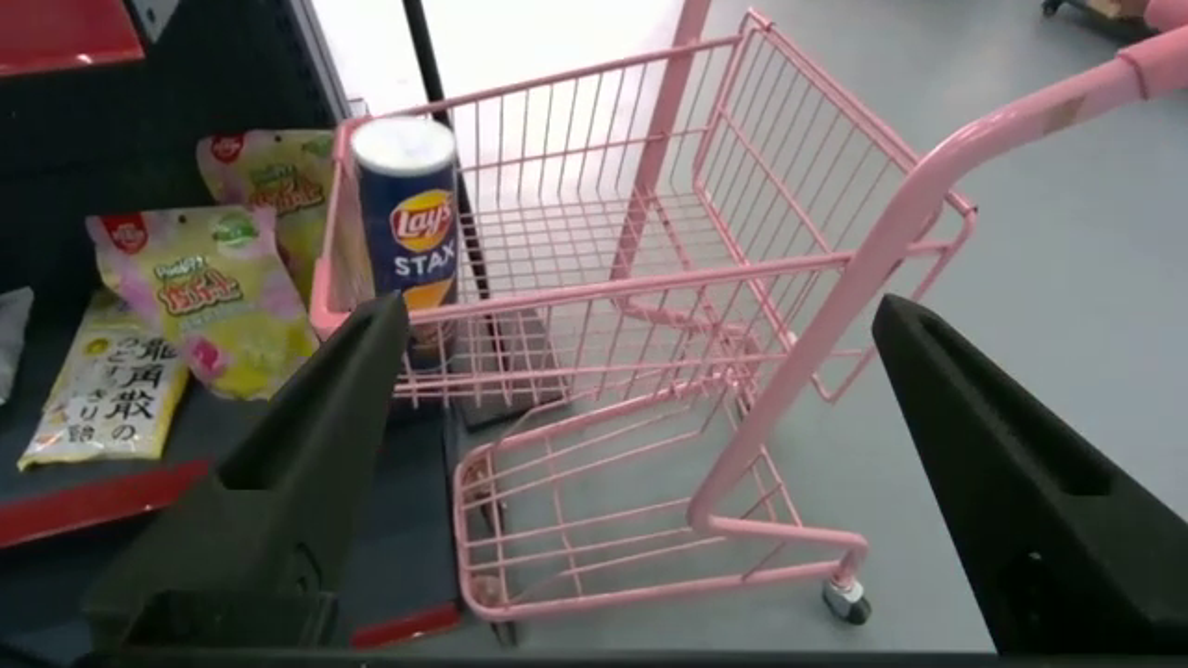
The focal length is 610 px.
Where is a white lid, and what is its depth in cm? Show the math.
Position in the image: (401, 145)
Edge pixels: (351, 146), (455, 146)
Size in pixels = 455 - 351 = 104 px
Actual size: about 6.6 cm
Depth = focal length * actual size / size in pixels = 610 * 6.6 / 104 = 38.7 cm
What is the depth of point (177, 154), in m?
0.67
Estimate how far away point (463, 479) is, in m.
1.01
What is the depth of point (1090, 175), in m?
1.76
